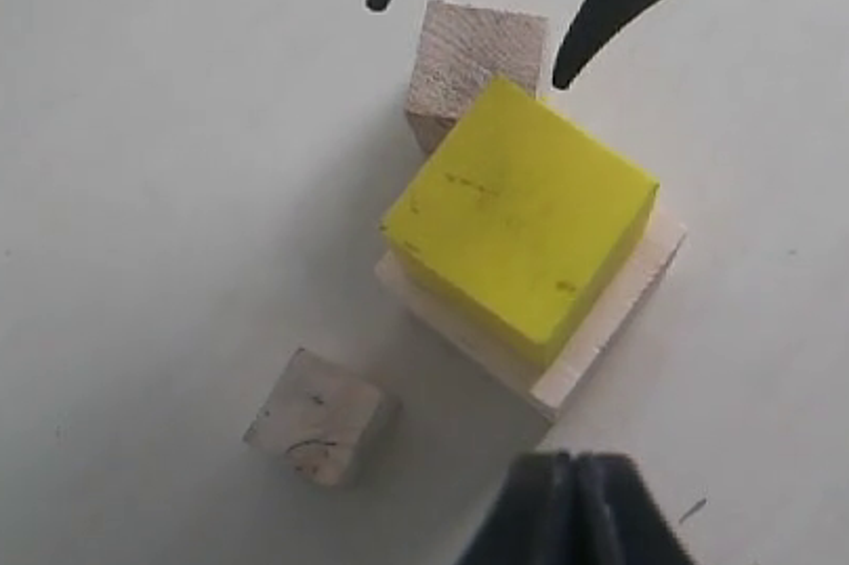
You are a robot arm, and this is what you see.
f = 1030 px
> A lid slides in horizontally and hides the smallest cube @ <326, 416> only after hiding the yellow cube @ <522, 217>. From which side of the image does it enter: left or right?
right
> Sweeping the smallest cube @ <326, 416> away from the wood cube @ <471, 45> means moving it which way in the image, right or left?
left
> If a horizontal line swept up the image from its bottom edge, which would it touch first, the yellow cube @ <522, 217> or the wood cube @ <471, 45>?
the yellow cube
